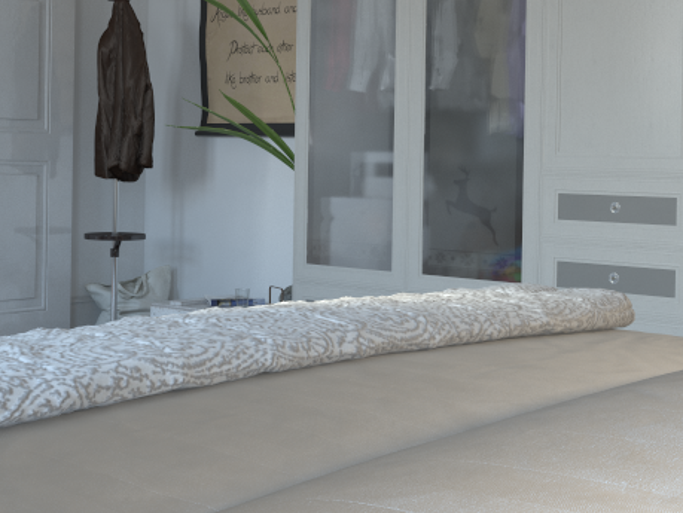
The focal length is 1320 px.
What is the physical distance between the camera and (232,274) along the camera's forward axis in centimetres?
565

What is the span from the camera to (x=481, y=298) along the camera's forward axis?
2.02 m

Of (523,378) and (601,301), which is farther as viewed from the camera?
(601,301)

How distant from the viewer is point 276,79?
5389 millimetres

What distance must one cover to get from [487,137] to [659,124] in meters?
2.76

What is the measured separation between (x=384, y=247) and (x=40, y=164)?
1843 mm

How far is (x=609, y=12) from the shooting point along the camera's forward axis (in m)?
3.58

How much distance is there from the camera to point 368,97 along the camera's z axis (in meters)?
6.67

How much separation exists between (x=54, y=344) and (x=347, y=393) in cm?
33

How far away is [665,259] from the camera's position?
11.5ft

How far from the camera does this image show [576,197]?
368 centimetres

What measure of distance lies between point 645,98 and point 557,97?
271mm

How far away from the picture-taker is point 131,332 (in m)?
1.52

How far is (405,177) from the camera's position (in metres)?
4.06

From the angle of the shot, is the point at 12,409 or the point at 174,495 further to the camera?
the point at 12,409

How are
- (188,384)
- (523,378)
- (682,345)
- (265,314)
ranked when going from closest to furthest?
1. (188,384)
2. (523,378)
3. (265,314)
4. (682,345)

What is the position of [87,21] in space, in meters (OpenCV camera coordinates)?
(-1.11, -1.02, 5.68)

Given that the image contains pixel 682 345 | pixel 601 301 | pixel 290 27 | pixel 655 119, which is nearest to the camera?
pixel 682 345

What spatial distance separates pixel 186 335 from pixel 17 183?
13.3 feet

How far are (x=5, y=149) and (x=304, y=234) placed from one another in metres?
1.61

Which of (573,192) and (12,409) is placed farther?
(573,192)

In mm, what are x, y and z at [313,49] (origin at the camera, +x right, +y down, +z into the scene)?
(-156, -1145, 7244)

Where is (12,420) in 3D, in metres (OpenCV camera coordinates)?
(-0.31, 0.15, 1.26)
